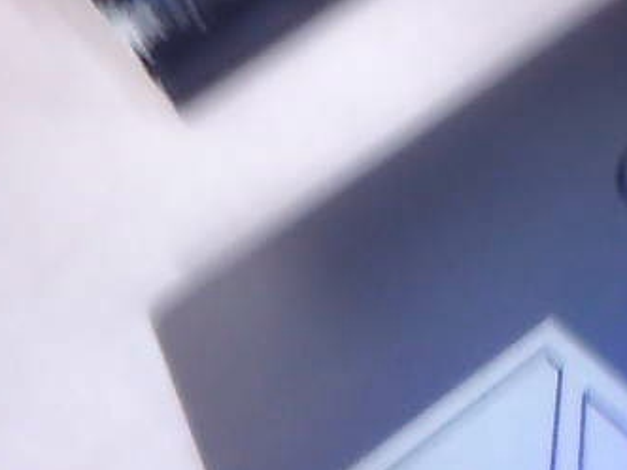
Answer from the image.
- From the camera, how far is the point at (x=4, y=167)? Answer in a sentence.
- The depth of the point at (x=4, y=167) is 13.5 in.
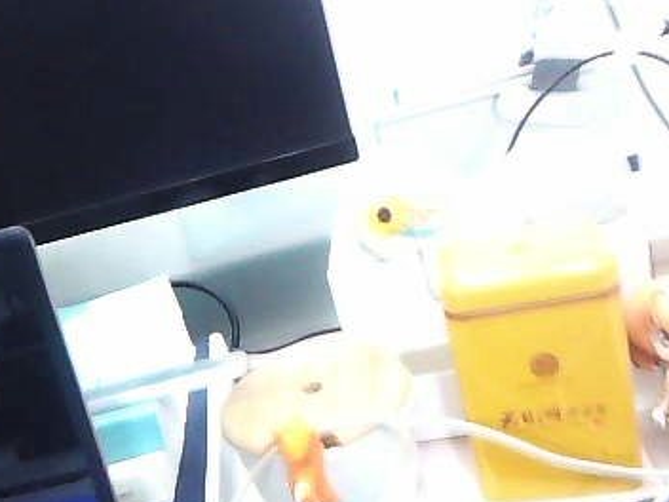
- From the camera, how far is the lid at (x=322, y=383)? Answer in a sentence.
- The depth of the lid at (x=322, y=383) is 18.3 in.
